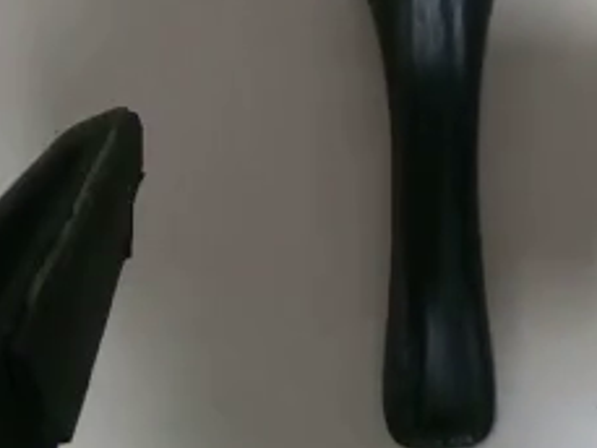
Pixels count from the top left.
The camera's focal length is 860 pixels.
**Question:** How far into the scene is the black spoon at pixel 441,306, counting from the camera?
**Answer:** 160 millimetres

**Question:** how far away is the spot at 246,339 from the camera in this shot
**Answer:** 173 millimetres

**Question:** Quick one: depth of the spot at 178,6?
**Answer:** 174 millimetres

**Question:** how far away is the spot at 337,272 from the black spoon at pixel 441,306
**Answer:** 23 millimetres

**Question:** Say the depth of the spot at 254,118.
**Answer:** 173 millimetres

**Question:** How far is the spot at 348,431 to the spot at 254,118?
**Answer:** 65 millimetres

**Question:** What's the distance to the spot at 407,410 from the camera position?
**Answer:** 163 millimetres

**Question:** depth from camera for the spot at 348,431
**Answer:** 172 millimetres

